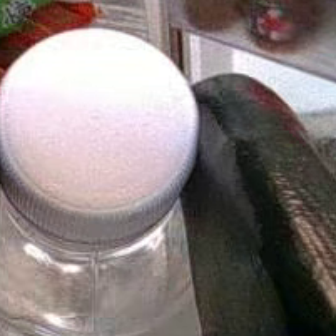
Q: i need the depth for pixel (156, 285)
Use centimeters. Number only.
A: 11.9
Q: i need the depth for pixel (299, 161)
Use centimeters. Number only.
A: 7.9
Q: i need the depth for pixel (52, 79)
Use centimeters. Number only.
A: 9.2
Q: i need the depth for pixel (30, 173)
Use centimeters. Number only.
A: 8.7
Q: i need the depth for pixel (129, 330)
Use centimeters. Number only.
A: 12.8
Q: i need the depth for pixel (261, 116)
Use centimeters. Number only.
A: 9.0
